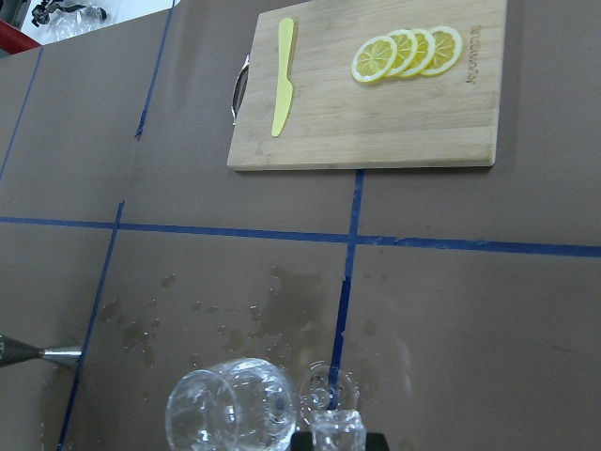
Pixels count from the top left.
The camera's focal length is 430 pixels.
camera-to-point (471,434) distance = 0.38 meters.
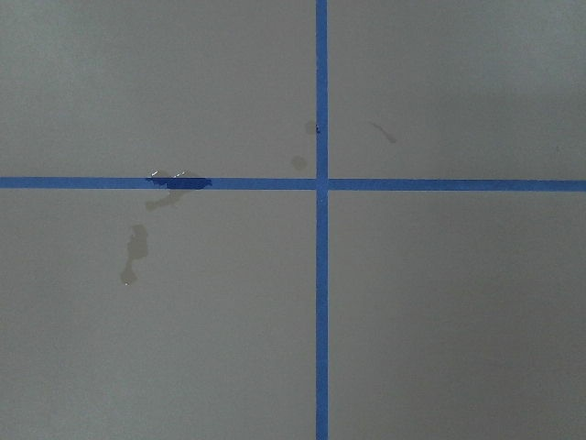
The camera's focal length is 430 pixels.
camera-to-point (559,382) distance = 0.36 meters.
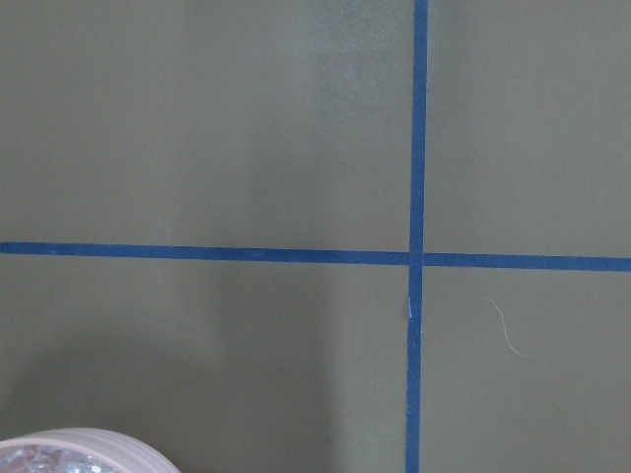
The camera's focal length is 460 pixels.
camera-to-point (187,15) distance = 0.37 meters.
